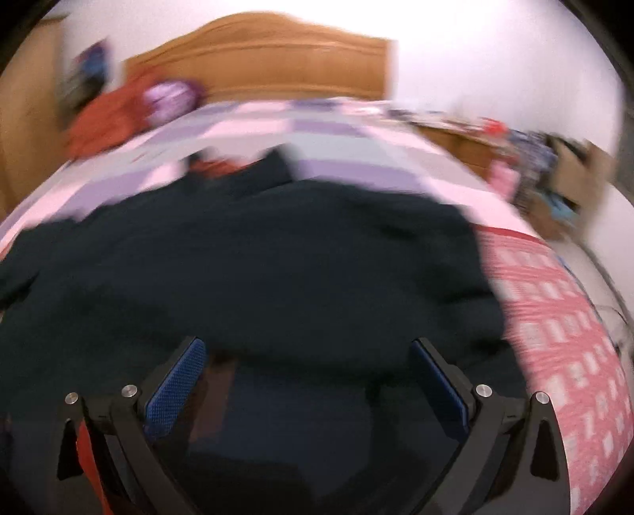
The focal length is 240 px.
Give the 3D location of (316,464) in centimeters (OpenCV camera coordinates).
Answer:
(0.3, 10.6, 9.9)

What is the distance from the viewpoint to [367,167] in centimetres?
50.5

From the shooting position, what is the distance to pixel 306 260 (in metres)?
0.19

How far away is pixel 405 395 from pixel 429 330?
4.7 cm

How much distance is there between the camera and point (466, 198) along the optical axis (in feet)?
1.53

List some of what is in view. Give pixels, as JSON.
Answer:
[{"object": "pink patterned blanket", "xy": [555, 317]}, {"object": "wooden headboard", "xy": [277, 56]}]

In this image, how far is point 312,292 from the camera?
173 millimetres

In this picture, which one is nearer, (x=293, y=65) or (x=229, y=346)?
(x=229, y=346)

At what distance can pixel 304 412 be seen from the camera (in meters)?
0.12

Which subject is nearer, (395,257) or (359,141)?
(395,257)

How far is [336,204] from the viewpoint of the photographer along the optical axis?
0.772 ft

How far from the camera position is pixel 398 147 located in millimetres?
713

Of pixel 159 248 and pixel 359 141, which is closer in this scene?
pixel 159 248

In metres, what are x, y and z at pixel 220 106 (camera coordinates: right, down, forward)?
(-0.592, -1.038, 1.249)

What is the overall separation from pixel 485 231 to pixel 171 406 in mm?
483

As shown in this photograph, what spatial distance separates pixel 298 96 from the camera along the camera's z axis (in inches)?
53.32

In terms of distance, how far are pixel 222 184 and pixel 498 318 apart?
0.36 metres

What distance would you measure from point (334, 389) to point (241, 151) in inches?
23.28
